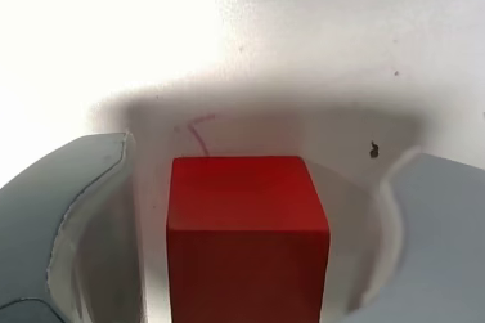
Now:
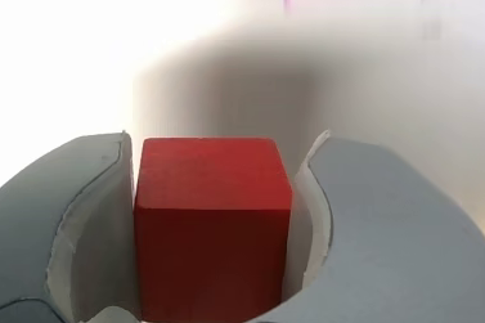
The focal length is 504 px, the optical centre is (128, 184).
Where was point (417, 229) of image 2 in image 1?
moved
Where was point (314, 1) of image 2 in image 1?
hidden
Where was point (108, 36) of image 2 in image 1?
hidden
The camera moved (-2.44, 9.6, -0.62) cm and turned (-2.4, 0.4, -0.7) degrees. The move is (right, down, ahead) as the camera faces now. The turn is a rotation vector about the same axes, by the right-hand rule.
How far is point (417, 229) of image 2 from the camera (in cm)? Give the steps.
Same point in image 1: it moved, so can't triangulate
Estimated depth ~ 7.3 cm
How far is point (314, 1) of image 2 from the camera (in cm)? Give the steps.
Same point in image 1: hidden, so can't triangulate
Estimated depth ~ 18.8 cm
